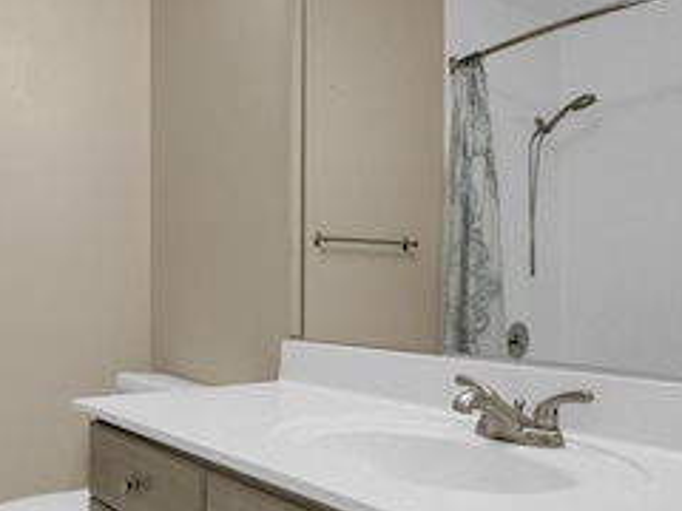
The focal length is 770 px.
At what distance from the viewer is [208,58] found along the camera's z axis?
2.15 metres

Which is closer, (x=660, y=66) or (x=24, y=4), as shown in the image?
(x=660, y=66)

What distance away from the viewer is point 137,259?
94.9 inches

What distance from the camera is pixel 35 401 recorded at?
219cm

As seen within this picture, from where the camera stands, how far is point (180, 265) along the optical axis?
227cm

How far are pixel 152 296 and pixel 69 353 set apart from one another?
0.32 m

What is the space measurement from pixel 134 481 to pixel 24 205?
1.19 m

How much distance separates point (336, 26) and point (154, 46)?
902mm

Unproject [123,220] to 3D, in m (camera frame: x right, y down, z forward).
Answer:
(-0.70, -0.11, 2.38)

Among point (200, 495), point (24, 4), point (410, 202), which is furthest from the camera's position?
point (24, 4)

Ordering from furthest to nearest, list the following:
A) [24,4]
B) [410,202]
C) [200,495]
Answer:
[24,4] > [410,202] > [200,495]

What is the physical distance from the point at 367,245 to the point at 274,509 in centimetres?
80

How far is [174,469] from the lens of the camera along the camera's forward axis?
46.8 inches

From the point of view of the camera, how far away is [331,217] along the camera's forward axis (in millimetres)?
1771

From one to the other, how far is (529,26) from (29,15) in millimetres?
1530

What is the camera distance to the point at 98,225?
2.33m

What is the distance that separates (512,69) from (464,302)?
1.40 ft

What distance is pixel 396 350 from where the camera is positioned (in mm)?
1573

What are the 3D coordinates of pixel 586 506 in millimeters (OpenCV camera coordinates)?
(261, 273, 856)

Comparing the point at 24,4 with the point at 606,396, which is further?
the point at 24,4

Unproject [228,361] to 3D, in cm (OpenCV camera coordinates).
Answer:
(-31, 29, 205)

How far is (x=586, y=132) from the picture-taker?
1270 mm
